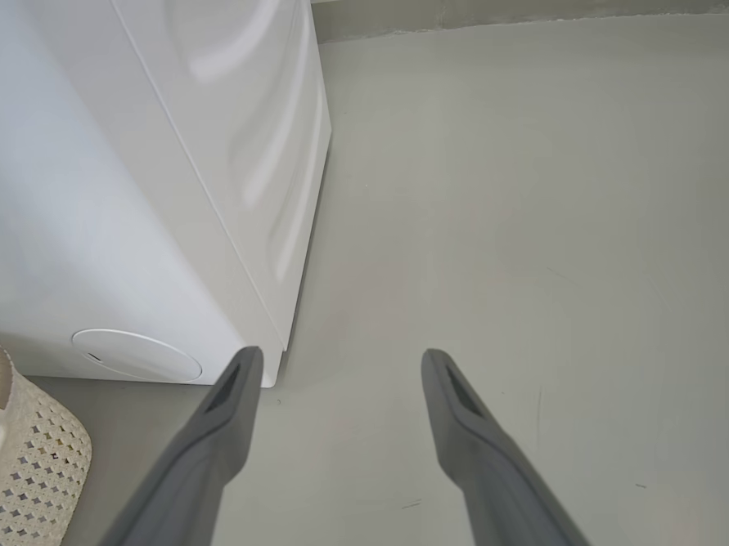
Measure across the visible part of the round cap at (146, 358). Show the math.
Actual span ≈ 10.4 cm
Opposite edges: (72, 336), (199, 375)
Span in the image = √((199 - 72)² + (375 - 336)²) = 133 px
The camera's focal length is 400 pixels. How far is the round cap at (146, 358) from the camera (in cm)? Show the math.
Depth = focal length × actual span / span in the image = 400 × 10.4 / 133 = 31.3 cm
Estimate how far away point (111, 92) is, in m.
0.156
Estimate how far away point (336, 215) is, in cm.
49.5
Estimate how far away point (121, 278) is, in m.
0.229
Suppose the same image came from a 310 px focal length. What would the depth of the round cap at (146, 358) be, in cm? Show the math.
Depth = focal length × actual span / span in the image = 310 × 10.4 / 133 = 24.2 cm
